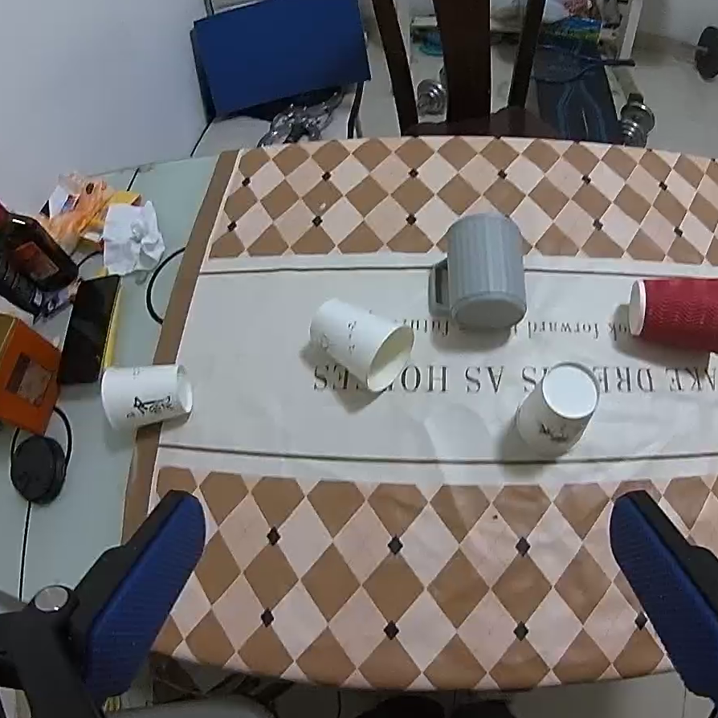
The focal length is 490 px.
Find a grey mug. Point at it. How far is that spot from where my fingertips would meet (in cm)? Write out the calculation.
Where the fingertips would meet: pixel (403, 477), depth ≈ 13.1 cm
Grey mug: pixel (479, 281), depth ≈ 46.7 cm
Forward = object depth - fingertip depth = 46.7 - 13.1 = 33.6 cm
Right of the fingertips ≈ 7.2 cm
Down from the fingertips ≈ -10.0 cm
Total distance = √(forward² + right² + down²) = √(33.6² + 7.2² + (-10.0)²) = 35.8 cm
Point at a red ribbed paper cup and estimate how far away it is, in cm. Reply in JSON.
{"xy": [679, 314], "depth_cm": 45.4}
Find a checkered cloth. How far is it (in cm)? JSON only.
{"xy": [381, 585], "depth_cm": 42.1}
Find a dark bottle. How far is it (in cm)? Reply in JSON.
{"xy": [28, 245], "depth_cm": 51.1}
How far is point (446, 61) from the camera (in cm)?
100.9
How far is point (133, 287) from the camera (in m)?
0.592
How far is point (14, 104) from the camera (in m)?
0.503
